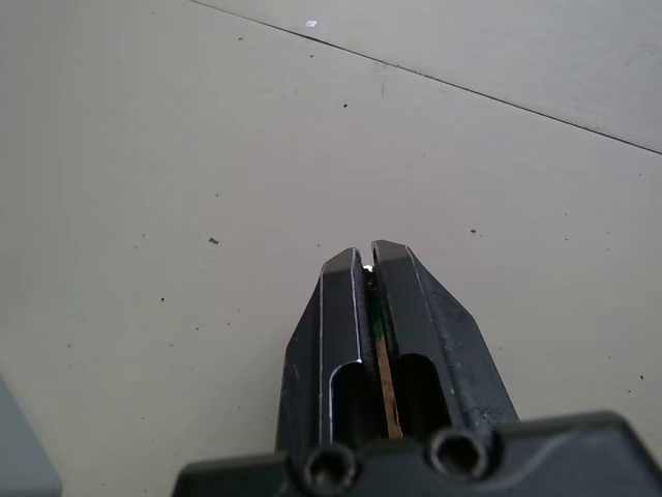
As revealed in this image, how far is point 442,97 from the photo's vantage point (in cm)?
14.4

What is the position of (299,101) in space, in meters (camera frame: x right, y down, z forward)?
(-0.012, -0.053, 0.150)

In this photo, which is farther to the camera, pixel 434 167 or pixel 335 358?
pixel 434 167

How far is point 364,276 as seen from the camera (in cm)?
8.2

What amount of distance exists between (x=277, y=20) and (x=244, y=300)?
5.14 inches

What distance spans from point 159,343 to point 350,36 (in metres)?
0.14

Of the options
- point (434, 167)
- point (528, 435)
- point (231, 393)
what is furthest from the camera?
point (434, 167)

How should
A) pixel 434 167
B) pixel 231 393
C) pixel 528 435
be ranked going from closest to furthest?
pixel 528 435 → pixel 231 393 → pixel 434 167

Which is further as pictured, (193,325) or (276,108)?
(276,108)

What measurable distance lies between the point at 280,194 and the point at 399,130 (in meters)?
0.05

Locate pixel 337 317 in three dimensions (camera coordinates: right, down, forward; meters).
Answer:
(0.001, 0.012, 0.070)

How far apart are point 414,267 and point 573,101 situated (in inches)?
4.19

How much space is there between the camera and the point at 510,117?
0.14m

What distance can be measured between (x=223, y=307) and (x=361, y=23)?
0.430 ft

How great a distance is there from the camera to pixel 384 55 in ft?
0.52

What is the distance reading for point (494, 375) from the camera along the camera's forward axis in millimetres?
61

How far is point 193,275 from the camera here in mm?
120

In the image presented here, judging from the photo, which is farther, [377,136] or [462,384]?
[377,136]

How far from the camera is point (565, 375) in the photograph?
9.6cm

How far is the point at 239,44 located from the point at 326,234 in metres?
0.10

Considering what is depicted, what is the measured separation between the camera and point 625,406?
92 mm

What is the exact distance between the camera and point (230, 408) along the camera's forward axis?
0.10 m

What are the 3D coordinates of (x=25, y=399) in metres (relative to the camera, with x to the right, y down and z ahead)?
(-0.081, 0.041, 0.106)
